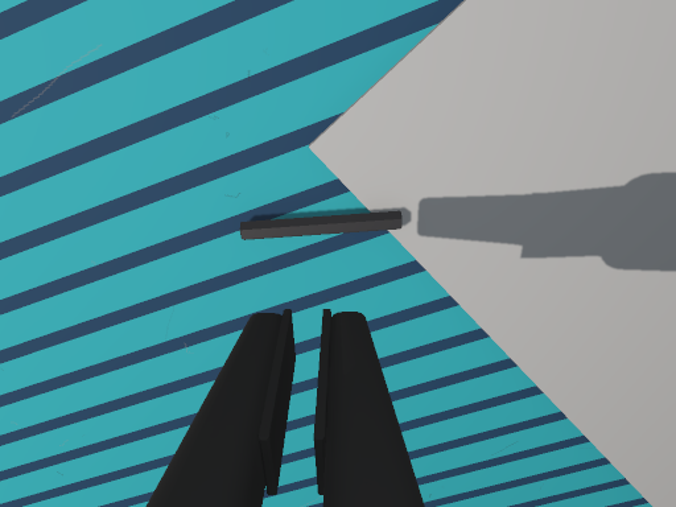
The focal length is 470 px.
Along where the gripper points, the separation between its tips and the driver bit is 0.06 meters.
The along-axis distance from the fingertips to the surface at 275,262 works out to 0.07 meters.
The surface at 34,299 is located 0.14 meters from the end effector's fingertips.
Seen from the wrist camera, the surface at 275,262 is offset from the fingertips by 0.02 meters left.
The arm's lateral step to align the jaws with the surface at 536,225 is 0.08 meters right.
